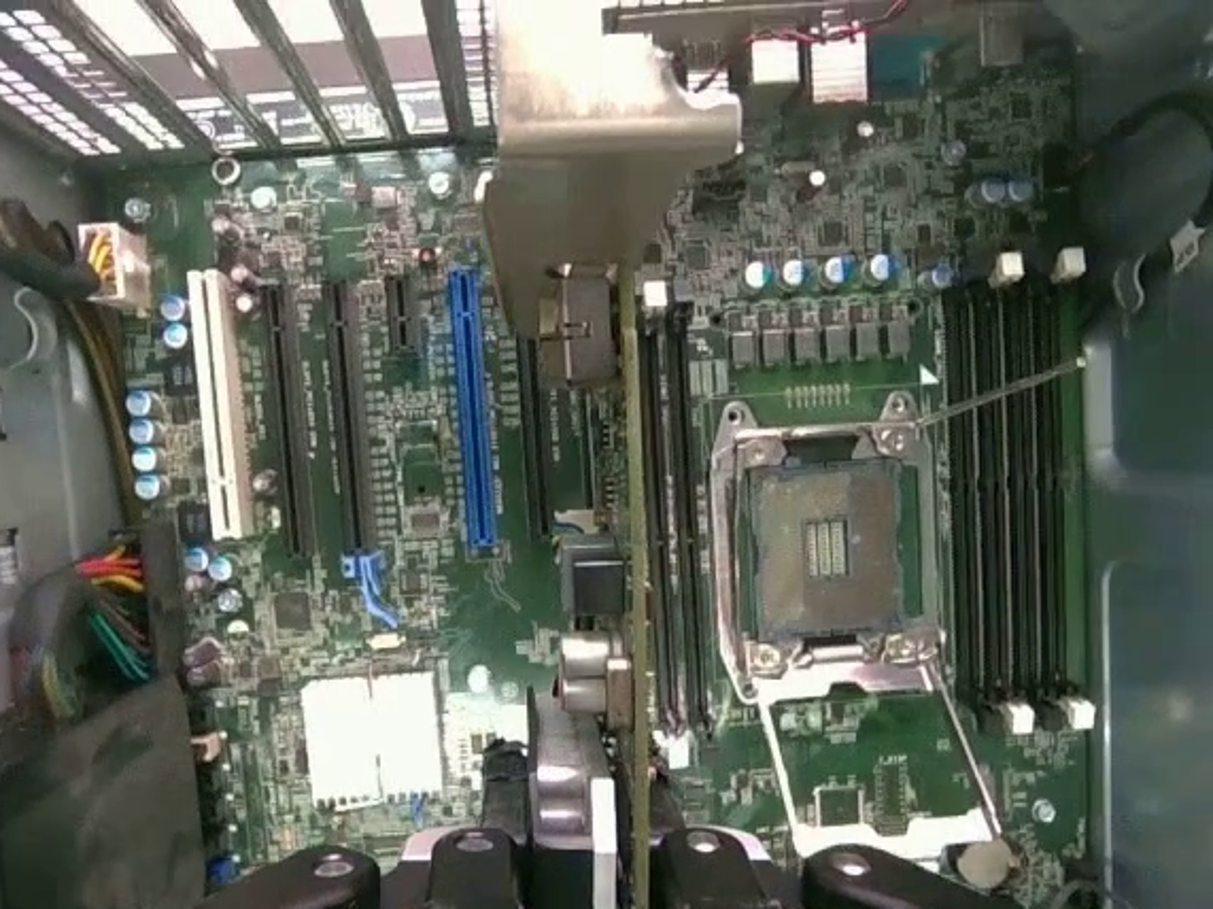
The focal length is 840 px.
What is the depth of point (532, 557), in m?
0.284
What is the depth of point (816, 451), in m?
0.281
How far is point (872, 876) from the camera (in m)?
0.097
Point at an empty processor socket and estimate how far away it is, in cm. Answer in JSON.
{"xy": [823, 553], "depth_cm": 28.4}
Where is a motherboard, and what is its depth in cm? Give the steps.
Location: (406, 425)
Opposite edges: (149, 504), (1080, 478)
Apparent span = sqrt((1080 - 149)^2 + (504 - 478)^2) = 931 px
Physical span ≈ 31.6 cm
Distance from the camera = focal length * physical span / apparent span = 840 * 31.6 / 931 = 28.5 cm
